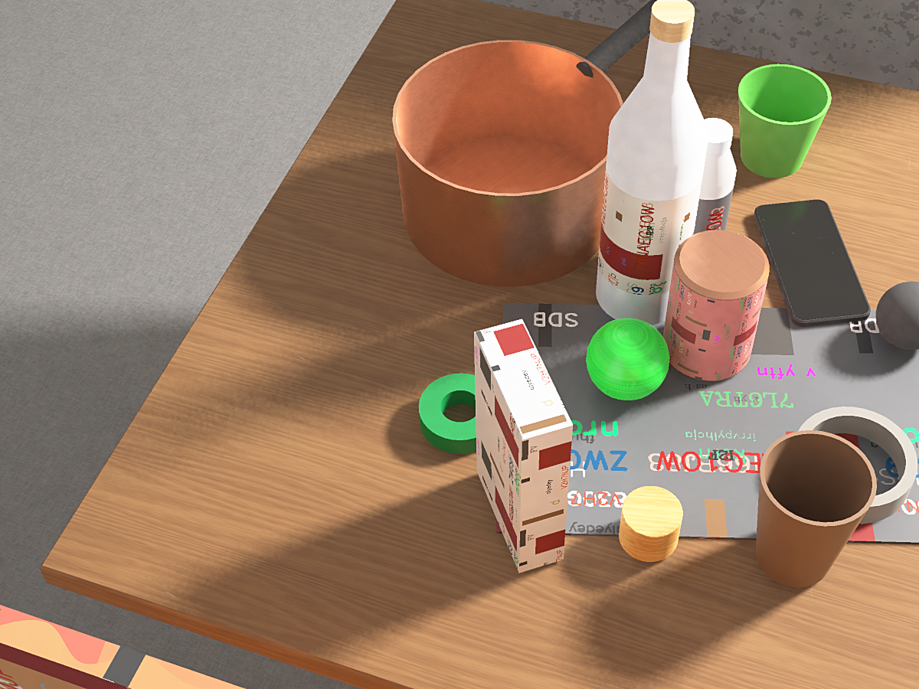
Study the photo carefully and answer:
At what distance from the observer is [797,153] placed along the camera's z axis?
127.3cm

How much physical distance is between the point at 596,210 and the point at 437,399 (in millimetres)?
223

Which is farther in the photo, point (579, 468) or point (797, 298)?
point (797, 298)

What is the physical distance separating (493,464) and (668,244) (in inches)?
9.38

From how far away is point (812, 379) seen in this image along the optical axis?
1145mm

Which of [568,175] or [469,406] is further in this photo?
[568,175]

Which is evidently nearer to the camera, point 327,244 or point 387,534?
point 387,534

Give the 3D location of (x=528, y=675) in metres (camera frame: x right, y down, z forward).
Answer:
(0.049, 0.236, 0.987)

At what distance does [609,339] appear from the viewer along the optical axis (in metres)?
1.10

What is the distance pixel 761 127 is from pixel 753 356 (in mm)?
223

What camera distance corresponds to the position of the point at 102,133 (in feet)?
7.91

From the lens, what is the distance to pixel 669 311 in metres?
1.12

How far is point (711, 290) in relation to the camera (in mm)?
1064

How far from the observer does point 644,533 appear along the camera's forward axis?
1.01 metres

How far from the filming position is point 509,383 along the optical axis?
93.1 centimetres

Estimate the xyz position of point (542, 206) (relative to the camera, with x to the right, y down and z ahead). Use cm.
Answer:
(6.9, -11.4, 114.5)

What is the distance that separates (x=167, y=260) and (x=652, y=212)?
129.4cm
